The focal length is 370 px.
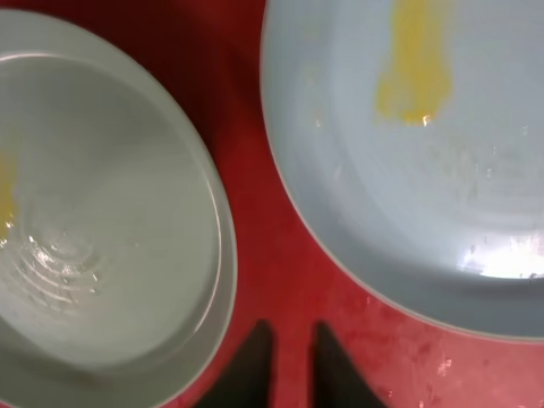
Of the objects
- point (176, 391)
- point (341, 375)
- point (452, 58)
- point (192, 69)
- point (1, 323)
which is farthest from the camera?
point (1, 323)

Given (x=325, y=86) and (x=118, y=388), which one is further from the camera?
(x=118, y=388)

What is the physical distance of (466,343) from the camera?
158mm

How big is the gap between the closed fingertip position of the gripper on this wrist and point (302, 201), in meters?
0.057

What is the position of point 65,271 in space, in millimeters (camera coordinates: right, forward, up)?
(-105, 191, -34)

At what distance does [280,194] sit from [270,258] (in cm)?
3.1

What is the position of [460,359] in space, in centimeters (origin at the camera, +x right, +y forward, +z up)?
(8.5, 16.0, -7.0)

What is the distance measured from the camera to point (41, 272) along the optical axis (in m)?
0.194

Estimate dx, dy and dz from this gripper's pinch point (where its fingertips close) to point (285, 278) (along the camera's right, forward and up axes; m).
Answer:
(0.002, 0.074, 0.000)

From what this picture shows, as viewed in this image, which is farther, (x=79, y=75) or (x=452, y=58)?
(x=79, y=75)

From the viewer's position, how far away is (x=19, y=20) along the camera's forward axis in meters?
0.160

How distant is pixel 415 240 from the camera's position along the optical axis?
14.9 cm

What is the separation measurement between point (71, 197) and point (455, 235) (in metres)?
0.175

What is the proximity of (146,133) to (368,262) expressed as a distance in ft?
0.362

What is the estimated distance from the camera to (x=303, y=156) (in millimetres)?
141

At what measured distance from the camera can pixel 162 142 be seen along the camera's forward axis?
164 mm

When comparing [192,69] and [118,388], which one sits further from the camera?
[118,388]

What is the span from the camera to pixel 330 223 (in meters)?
0.145

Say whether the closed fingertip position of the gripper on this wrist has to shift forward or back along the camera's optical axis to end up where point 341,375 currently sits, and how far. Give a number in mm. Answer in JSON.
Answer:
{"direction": "back", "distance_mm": 31}

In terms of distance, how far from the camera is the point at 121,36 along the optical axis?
159mm

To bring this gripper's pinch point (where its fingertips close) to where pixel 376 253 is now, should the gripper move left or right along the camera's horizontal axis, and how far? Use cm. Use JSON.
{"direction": "right", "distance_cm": 3.9}

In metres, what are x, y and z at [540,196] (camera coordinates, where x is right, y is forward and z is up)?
(0.103, 0.136, 0.003)

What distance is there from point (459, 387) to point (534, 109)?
0.406ft

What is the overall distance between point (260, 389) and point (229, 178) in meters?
0.108

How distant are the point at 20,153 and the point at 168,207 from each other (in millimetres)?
78

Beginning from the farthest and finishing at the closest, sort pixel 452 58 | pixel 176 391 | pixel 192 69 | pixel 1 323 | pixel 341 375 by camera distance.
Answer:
pixel 1 323 > pixel 176 391 > pixel 192 69 > pixel 452 58 > pixel 341 375

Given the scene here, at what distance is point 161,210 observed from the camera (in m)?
0.172
